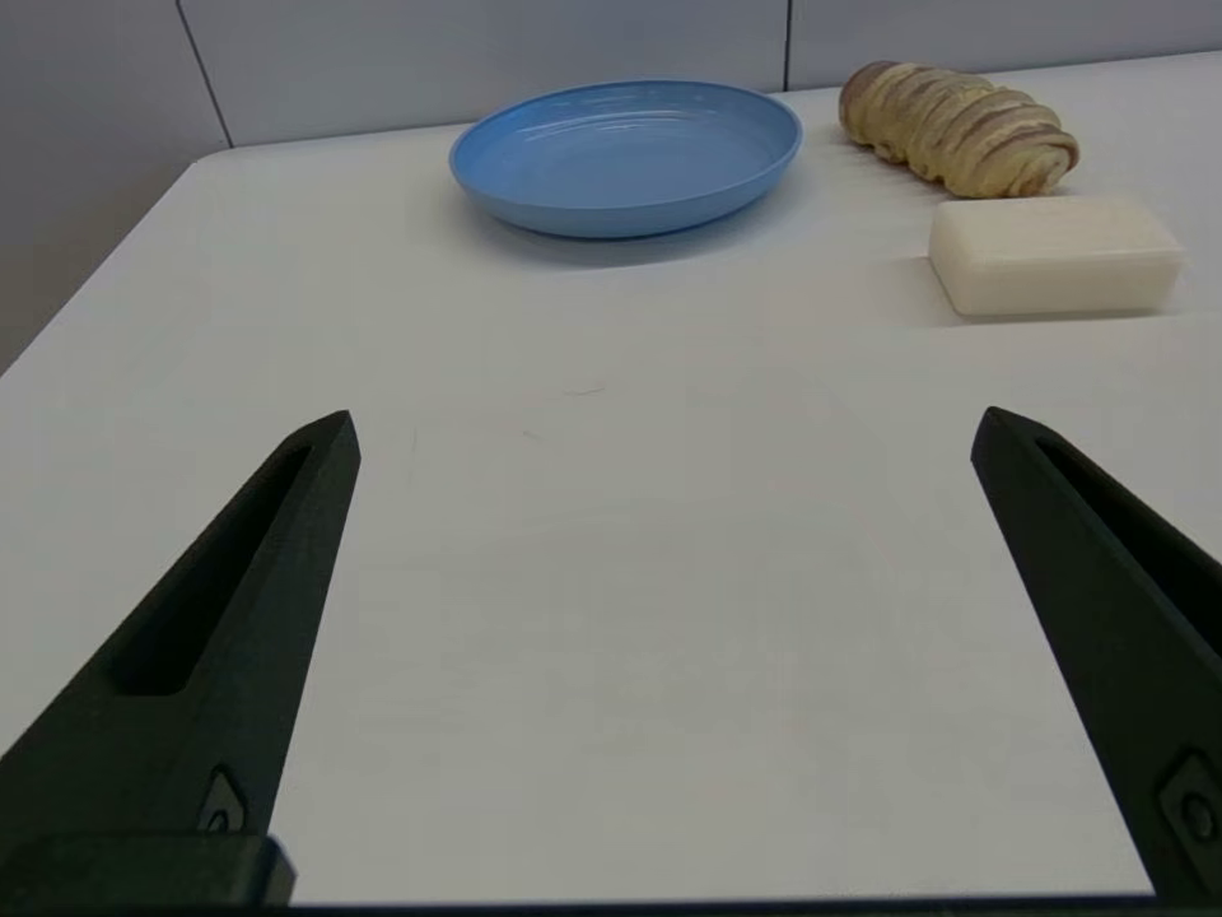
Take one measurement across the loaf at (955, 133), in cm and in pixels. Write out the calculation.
Physical span ≈ 6.0 cm
Edges: (939, 180), (977, 76)
Apparent span = sqrt((977 - 939)^2 + (180 - 76)^2) = 111 px
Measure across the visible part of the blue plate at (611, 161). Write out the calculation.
Physical span ≈ 19.6 cm
Edges: (455, 175), (799, 143)
Apparent span = sqrt((799 - 455)^2 + (175 - 143)^2) = 345 px
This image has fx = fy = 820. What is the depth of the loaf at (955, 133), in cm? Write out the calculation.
Depth = focal length * physical span / apparent span = 820 * 6.0 / 111 = 44.3 cm
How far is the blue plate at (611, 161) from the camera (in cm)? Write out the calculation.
Depth = focal length * physical span / apparent span = 820 * 19.6 / 345 = 46.6 cm
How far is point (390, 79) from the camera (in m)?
0.58
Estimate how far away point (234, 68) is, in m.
0.57
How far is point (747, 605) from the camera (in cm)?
24.6
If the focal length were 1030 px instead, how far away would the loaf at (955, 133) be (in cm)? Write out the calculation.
Depth = focal length * physical span / apparent span = 1030 * 6.0 / 111 = 55.7 cm
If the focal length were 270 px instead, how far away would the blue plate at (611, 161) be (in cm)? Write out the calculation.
Depth = focal length * physical span / apparent span = 270 * 19.6 / 345 = 15.3 cm
